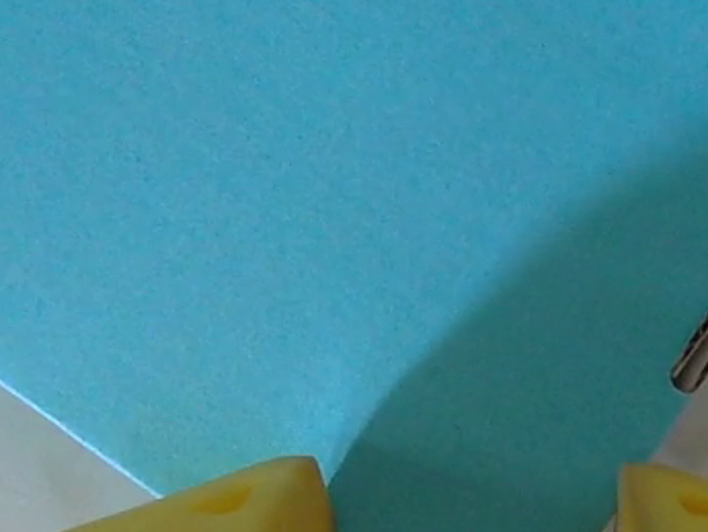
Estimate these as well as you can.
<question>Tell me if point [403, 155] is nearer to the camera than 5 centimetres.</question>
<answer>no</answer>
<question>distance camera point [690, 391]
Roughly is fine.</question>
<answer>9 centimetres</answer>
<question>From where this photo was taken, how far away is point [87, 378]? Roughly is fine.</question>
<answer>10 centimetres</answer>
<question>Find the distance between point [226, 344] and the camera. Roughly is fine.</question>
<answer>10 centimetres</answer>
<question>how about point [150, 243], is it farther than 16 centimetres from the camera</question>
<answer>no</answer>
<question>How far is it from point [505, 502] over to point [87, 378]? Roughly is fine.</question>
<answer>5 centimetres</answer>
